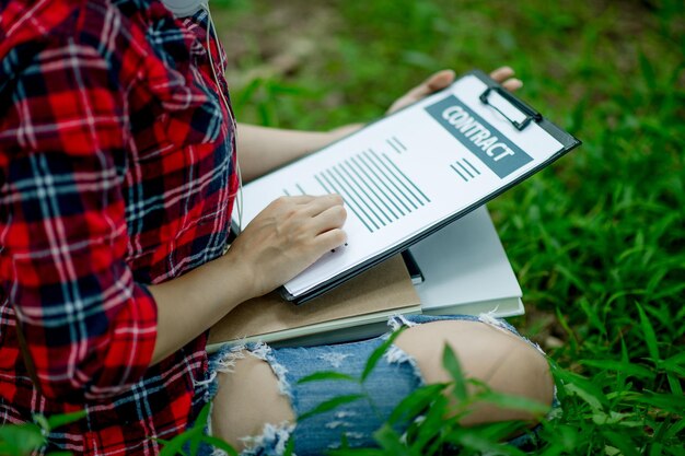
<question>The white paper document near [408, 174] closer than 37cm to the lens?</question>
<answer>No.</answer>
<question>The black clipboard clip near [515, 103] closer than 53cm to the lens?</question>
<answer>No.</answer>
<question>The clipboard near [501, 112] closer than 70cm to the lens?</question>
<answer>No.</answer>
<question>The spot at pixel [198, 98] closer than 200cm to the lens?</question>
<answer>Yes.</answer>
